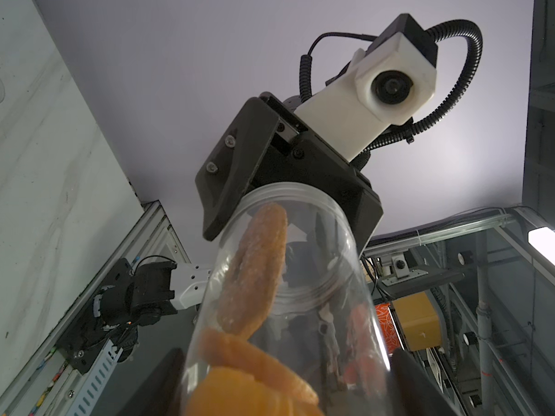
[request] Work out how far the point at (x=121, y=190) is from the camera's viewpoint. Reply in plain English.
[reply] From the viewpoint of this photo, the point at (x=121, y=190) is 70.8 cm away.
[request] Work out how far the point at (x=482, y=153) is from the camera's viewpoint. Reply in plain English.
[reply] Along the camera's viewing axis, the point at (x=482, y=153) is 72.9 cm out.
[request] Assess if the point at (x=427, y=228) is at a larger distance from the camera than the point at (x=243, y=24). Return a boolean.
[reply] true
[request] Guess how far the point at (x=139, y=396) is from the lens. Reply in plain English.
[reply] Judging by eye, the point at (x=139, y=396) is 7.8 cm from the camera.
